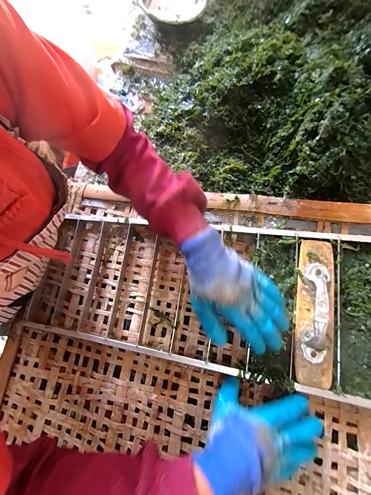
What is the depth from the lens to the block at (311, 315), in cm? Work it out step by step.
Edge pixels: (317, 240), (312, 387)
Real size across the view ≈ 21.8 cm
Size in pixels = √((317 − 312)² + (387 − 240)²) = 147 px
Focal length ≈ 220 px
Distance from the camera = focal length × real size / size in pixels = 220 × 21.8 / 147 = 32.6 cm
